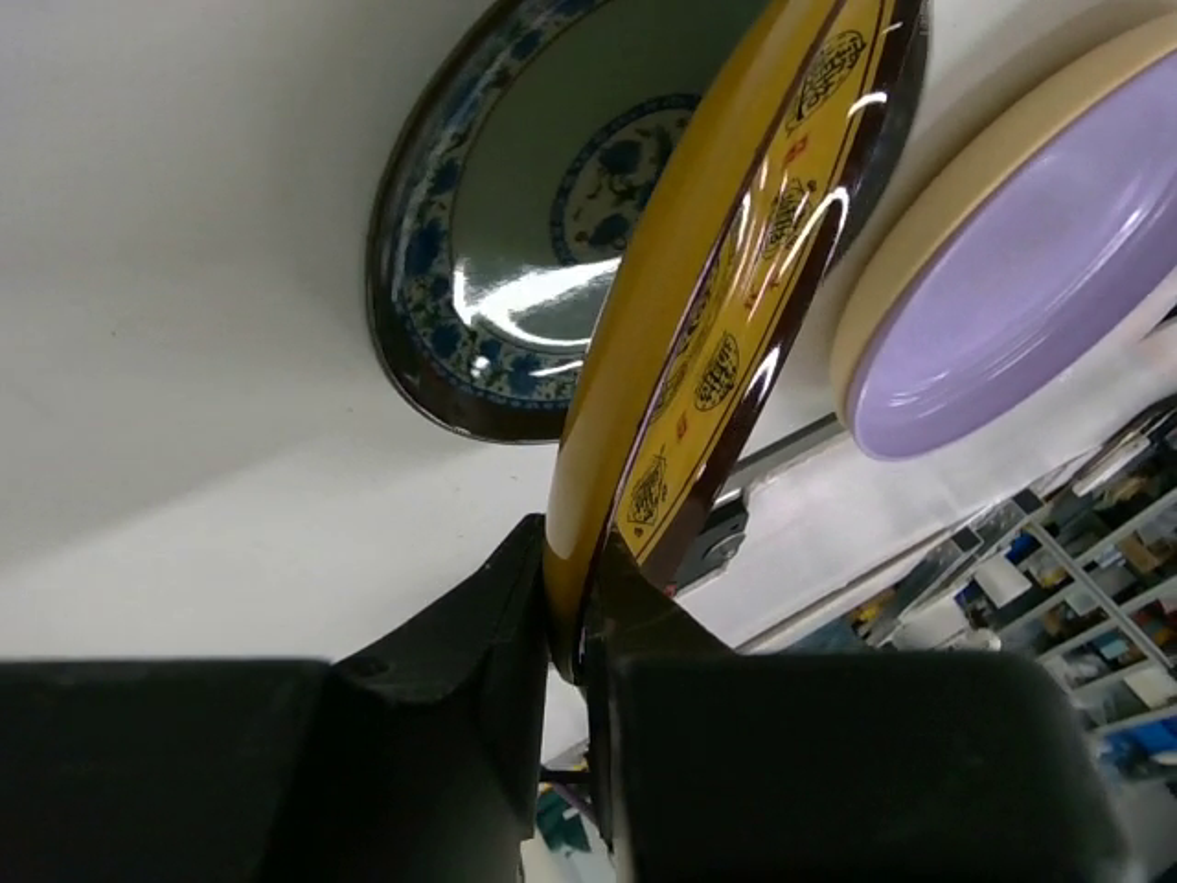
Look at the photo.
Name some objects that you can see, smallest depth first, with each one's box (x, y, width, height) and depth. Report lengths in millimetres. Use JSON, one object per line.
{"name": "green blue patterned plate", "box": [368, 0, 399, 442], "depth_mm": 161}
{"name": "purple bowl", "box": [846, 55, 331, 405], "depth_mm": 318}

